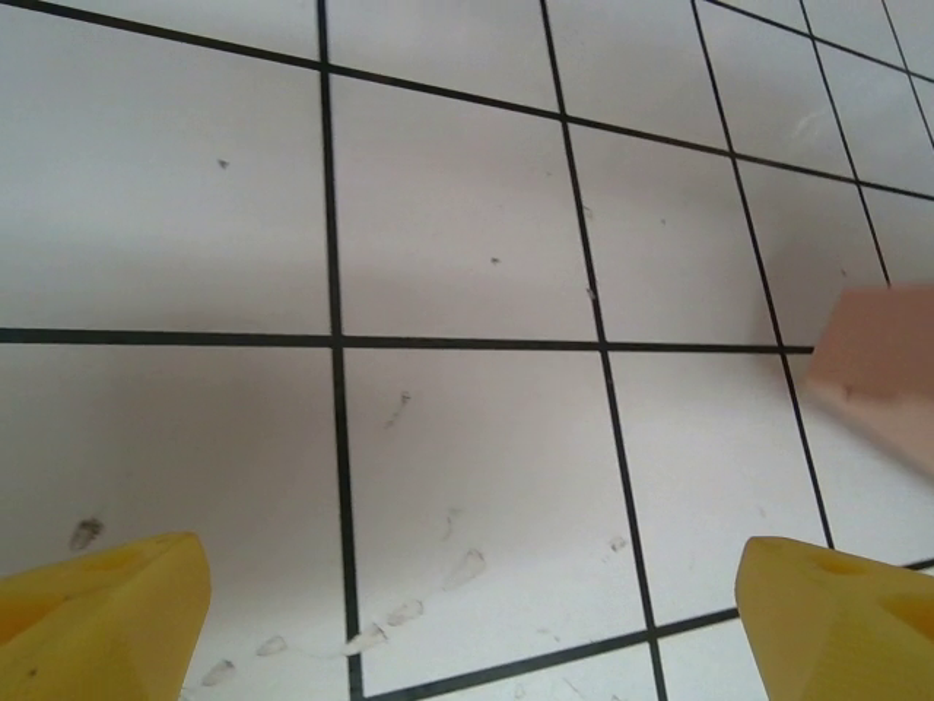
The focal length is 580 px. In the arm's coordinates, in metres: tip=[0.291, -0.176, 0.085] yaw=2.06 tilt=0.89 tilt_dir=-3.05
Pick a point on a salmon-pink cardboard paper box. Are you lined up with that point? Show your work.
Salmon-pink cardboard paper box: pixel (870, 371)
Going straight down, the gripper lands at: (352, 559)
Gap right in the picture ≈ 0.166 m
Gap up in the picture ≈ 0.062 m
Picture right, in the arm's axes = (cos(yaw), sin(yaw)) = (cos(2.06), sin(2.06)) = (-0.470, 0.883)
Picture up, in the arm's axes = (-sin(yaw), cos(yaw)) = (-0.883, -0.470)
Move = gap right × picture right + gap up × picture up = 0.166 × (-0.470, 0.883) + 0.062 × (-0.883, -0.470) = (-0.133, 0.117) m
New position = tip + move = (0.291, -0.176) + (-0.133, 0.117) = (0.158, -0.059) m
Length of the move = √((-0.133)² + 0.117²) = 0.177 m
Lined up (within 0.02 m)? 0.177 ≥ 0.02, so no
